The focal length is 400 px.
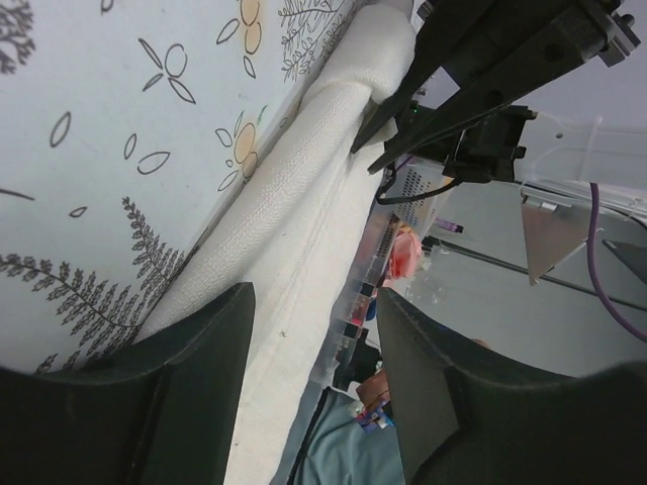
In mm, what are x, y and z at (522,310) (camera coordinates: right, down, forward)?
(1492, 466, 2841)

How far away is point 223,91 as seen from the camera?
0.100 meters

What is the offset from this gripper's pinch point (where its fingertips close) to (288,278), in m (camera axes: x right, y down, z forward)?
(-0.011, -0.003, 0.030)

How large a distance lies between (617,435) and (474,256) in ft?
10.719

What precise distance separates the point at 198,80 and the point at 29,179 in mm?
44

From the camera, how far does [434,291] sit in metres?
2.964

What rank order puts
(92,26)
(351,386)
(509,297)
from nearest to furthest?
(92,26) → (351,386) → (509,297)

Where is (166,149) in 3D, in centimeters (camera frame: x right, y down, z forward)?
(-3.2, -2.1, 8.6)

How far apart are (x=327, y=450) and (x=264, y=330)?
922 mm

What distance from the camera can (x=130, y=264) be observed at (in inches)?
3.46

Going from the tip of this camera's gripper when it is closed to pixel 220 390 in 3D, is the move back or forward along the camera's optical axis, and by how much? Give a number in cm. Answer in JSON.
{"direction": "back", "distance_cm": 4.2}

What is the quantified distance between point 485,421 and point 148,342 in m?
0.070

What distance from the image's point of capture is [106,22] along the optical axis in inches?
2.44

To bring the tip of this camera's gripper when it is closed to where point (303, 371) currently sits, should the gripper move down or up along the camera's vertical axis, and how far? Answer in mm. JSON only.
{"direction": "down", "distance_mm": 56}

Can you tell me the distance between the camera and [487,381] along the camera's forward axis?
6.0 cm

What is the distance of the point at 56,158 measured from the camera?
0.201 ft

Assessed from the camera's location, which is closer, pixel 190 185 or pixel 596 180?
pixel 190 185

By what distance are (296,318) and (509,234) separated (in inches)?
131.57

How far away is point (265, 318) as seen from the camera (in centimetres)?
17.3

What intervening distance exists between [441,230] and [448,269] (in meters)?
0.384

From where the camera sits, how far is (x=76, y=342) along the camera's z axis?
3.12 inches

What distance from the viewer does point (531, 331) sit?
9.095 feet

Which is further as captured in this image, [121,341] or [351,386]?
[351,386]

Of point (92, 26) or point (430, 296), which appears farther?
point (430, 296)

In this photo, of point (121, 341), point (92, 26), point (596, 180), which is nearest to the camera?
point (92, 26)

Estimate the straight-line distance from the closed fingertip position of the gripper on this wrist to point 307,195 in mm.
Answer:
45

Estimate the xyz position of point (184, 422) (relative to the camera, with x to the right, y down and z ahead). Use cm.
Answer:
(-2.6, 3.5, 7.9)
